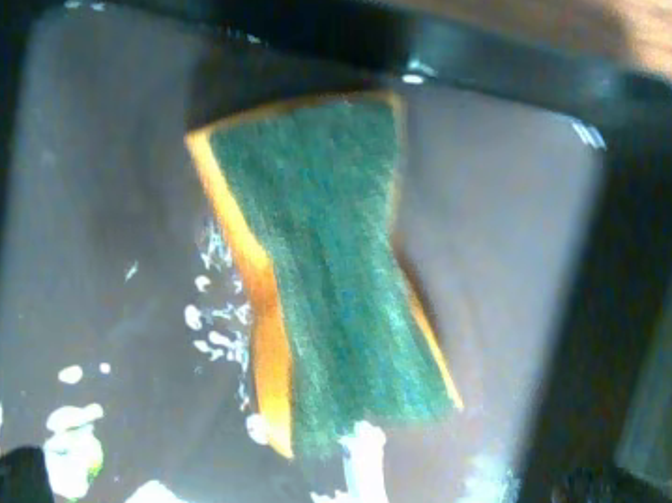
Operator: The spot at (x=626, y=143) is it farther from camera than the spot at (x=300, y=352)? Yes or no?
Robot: yes
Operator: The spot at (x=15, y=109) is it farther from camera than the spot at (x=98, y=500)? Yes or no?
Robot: no
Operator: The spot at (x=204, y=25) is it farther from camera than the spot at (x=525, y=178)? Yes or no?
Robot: no
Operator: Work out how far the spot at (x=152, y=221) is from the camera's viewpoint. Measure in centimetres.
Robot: 17.2 cm
